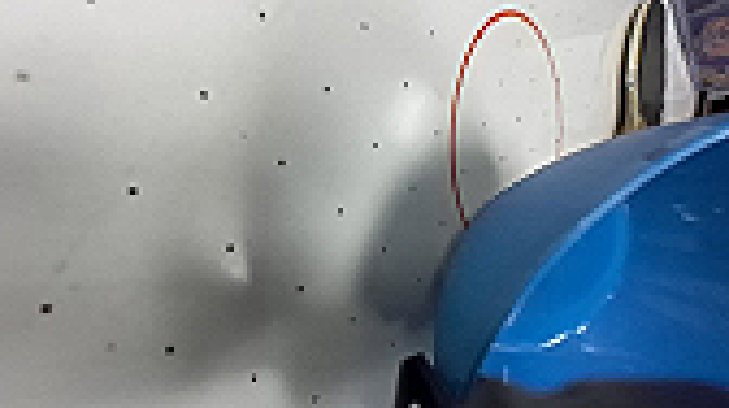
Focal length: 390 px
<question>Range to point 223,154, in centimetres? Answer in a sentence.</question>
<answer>Relative to the camera, point 223,154 sits at a depth of 9.4 centimetres.</answer>
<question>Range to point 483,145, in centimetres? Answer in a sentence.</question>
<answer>Point 483,145 lies at roughly 17.5 centimetres from the camera.</answer>
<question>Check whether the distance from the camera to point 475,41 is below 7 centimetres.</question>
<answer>no</answer>
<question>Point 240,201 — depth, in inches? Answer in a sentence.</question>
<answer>The estimated depth of point 240,201 from the camera is 3.9 inches.</answer>
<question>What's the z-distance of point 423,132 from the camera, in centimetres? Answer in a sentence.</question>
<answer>From the viewpoint of this photo, point 423,132 is 14.5 centimetres away.</answer>
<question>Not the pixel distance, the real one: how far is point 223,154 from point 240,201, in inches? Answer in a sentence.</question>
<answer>The distance from point 223,154 to point 240,201 is 0.5 inches.</answer>
